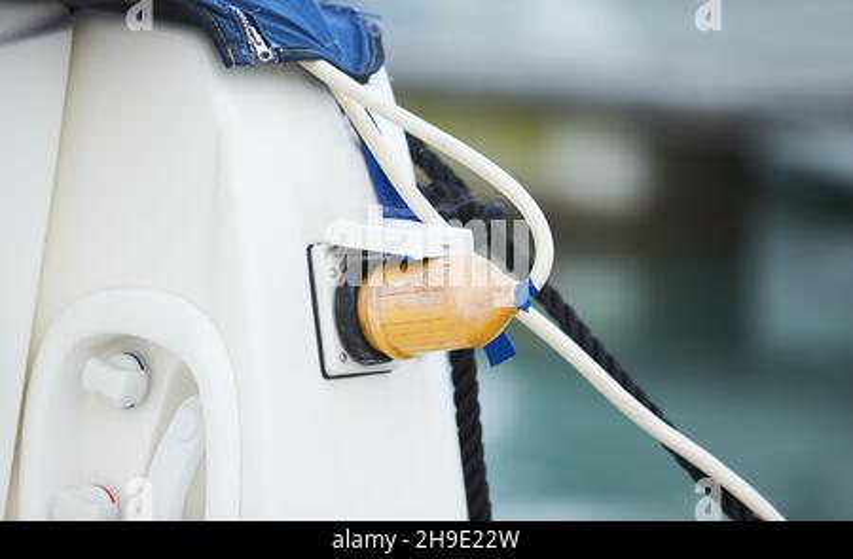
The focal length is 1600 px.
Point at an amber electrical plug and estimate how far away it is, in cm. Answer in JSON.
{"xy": [435, 306], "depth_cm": 138.6}
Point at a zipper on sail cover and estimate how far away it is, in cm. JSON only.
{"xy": [254, 38], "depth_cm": 143.0}
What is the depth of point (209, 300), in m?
1.426
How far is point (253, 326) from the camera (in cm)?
140.6
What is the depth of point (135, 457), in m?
1.502
